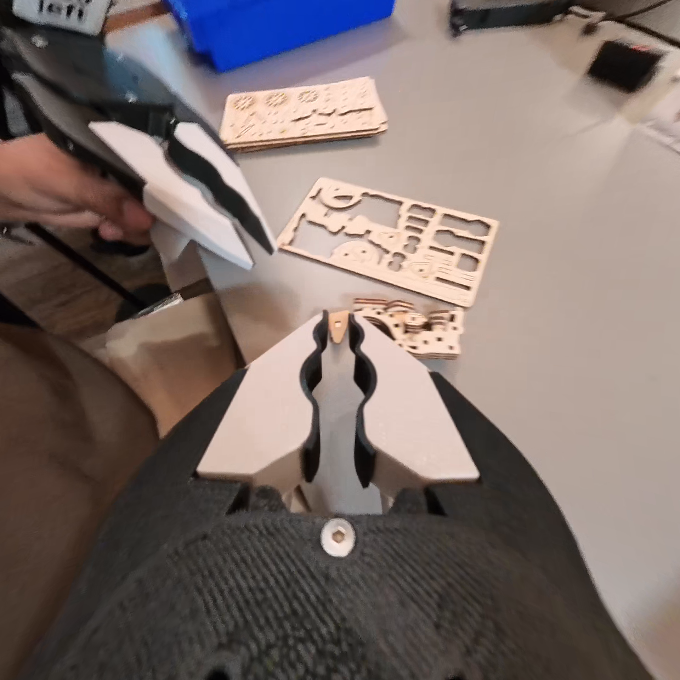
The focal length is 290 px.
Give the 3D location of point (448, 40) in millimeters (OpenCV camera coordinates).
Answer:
(141, -390, 371)

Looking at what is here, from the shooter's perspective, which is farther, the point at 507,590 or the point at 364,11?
the point at 364,11

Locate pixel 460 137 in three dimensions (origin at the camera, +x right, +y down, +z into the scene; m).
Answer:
(0.123, -0.206, 0.290)

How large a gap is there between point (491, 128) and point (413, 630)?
0.39 m

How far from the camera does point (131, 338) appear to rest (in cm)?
32.1

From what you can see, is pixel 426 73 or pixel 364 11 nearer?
pixel 426 73

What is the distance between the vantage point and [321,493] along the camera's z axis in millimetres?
167

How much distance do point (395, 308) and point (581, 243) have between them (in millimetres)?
167

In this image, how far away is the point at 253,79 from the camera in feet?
1.19

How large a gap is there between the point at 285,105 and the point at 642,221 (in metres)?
0.36

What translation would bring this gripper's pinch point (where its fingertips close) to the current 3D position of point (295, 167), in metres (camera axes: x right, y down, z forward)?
(-0.045, -0.160, 0.136)

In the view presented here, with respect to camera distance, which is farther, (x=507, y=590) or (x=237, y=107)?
(x=237, y=107)

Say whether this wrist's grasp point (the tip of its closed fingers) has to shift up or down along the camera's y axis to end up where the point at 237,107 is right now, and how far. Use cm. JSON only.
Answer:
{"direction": "up", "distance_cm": 24.4}

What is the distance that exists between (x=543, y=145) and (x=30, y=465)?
0.48 meters

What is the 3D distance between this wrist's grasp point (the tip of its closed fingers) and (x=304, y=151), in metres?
0.24

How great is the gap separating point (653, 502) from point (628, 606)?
5.3cm

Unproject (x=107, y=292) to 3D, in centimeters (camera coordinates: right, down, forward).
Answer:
(-93.1, -19.2, 114.4)

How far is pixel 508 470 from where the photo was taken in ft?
0.21

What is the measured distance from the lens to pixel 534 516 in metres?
0.06

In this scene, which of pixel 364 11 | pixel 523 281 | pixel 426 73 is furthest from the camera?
pixel 364 11

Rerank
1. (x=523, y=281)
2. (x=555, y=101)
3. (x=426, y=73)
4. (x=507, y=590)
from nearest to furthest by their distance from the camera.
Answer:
(x=507, y=590)
(x=523, y=281)
(x=555, y=101)
(x=426, y=73)

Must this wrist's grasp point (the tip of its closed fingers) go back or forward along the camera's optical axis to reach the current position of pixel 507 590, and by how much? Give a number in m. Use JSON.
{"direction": "back", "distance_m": 0.109}

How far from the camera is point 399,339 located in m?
0.18

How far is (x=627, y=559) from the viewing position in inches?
5.69

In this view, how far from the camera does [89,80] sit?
0.511 ft

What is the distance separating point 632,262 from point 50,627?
42.3 cm

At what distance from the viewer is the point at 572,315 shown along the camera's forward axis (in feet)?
0.66
